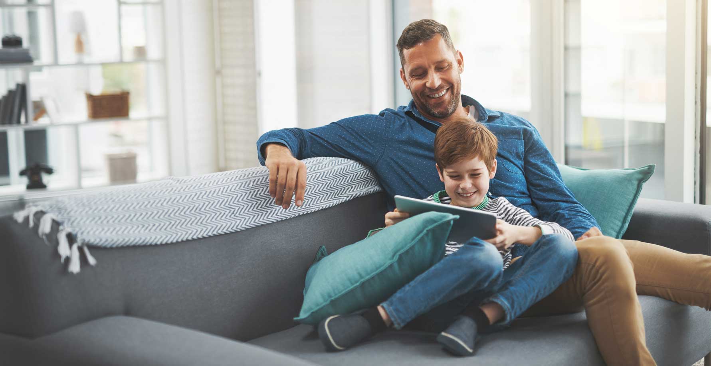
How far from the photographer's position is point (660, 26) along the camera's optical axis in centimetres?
297

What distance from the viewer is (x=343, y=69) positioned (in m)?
4.76

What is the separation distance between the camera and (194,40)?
4.95 m

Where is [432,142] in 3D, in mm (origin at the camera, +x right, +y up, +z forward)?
(240, 125, 2059)

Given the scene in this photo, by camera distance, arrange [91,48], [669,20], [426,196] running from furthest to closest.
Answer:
[91,48] > [669,20] > [426,196]

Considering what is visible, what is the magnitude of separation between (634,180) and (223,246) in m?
1.31

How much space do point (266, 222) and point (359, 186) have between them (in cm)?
37

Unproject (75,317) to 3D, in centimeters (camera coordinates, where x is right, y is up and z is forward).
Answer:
(-57, -27, 136)

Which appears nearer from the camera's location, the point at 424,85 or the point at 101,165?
the point at 424,85

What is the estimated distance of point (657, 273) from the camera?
1.83m

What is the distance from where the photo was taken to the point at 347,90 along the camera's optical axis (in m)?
4.78

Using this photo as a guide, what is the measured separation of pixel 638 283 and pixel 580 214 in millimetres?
254

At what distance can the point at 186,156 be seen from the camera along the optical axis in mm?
4961

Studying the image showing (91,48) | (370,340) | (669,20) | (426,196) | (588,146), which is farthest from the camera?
(91,48)

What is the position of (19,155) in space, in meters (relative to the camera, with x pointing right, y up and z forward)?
(-2.23, 0.18, 4.41)

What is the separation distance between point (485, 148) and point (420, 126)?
386 mm

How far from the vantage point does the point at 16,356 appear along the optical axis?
132cm

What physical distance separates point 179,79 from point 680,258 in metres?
3.90

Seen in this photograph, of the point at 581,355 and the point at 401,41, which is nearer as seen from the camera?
the point at 581,355

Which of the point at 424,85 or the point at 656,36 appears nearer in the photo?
the point at 424,85

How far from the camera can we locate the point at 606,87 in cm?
328

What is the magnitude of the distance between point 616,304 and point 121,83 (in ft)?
13.6

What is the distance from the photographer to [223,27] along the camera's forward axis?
498cm
